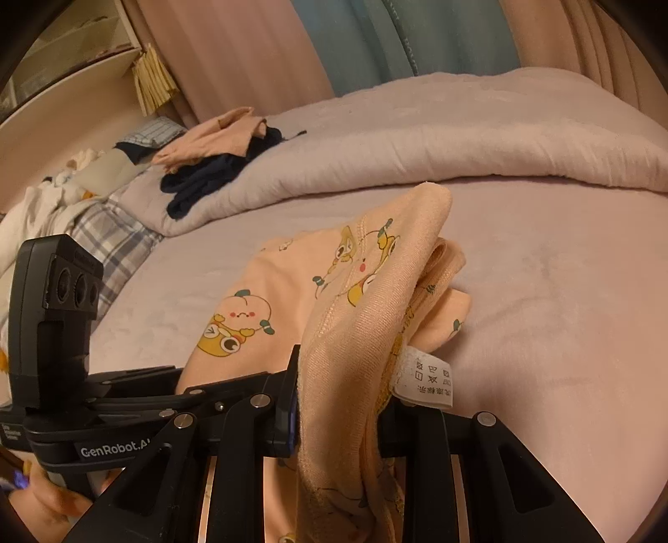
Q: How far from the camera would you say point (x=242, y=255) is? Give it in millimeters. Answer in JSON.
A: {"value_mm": 353}
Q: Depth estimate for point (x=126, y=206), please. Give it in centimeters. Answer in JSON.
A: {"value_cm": 59.2}
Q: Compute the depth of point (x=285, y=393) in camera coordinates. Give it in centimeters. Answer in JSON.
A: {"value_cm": 8.0}
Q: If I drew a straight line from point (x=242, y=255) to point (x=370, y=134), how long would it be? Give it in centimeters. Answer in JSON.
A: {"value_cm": 25.4}
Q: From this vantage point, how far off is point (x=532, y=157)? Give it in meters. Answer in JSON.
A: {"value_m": 0.206}
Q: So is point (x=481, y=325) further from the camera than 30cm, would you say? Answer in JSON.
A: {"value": false}
